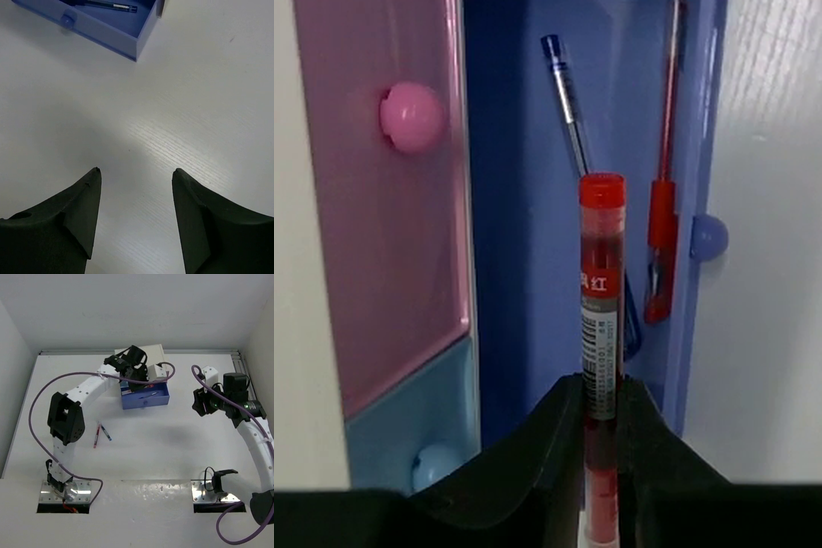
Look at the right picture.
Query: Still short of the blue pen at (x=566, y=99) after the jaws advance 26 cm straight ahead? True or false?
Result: False
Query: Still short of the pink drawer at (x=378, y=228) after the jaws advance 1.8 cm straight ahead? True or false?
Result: True
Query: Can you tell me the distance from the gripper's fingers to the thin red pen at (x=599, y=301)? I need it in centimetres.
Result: 3.2 cm
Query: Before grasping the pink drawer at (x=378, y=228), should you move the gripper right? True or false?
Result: False
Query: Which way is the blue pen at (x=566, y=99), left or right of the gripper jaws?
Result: Left
